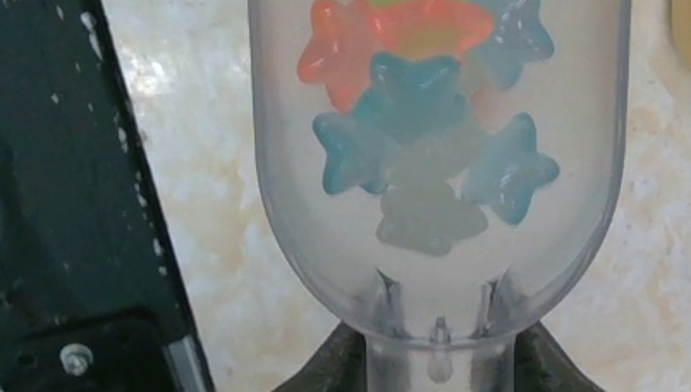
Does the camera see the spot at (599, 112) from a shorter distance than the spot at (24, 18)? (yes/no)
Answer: yes
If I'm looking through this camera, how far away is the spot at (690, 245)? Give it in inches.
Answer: 15.1 in
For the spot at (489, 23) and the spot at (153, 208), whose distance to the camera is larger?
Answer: the spot at (153, 208)
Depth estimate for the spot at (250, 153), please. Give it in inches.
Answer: 13.0 in
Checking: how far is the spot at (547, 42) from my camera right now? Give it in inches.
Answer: 4.4 in
